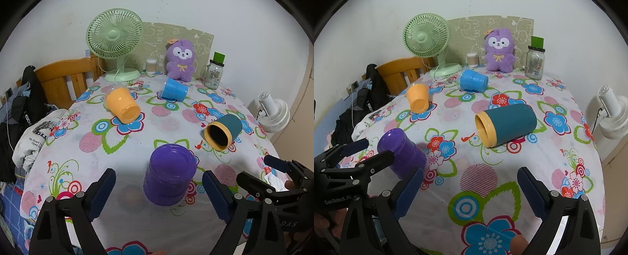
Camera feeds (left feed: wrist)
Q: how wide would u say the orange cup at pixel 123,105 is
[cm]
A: Roughly 6.1cm
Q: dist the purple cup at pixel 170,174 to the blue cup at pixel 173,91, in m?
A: Roughly 0.288m
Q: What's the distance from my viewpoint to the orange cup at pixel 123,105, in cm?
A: Roughly 24.7cm
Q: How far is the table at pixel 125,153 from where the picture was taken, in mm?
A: Roughly 224mm
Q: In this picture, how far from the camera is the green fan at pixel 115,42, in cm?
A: Roughly 30.7cm
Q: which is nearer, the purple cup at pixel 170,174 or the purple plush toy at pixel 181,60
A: The purple cup
